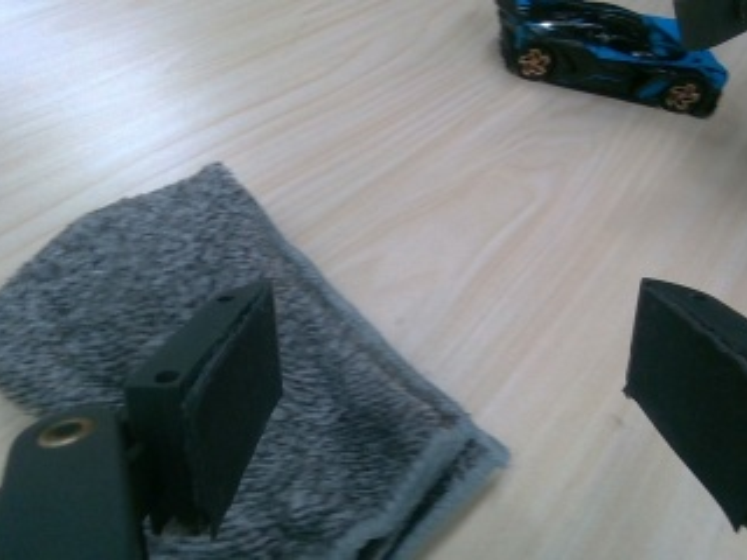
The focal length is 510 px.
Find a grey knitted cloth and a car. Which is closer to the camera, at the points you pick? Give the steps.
Grey knitted cloth: at (374, 460), depth ≈ 13.3 cm
Car: at (582, 45), depth ≈ 29.0 cm
Compare the depths: 13.3 < 29.0
Closer: grey knitted cloth
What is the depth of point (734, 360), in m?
0.071
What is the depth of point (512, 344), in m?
0.197
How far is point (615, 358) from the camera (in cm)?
19.9
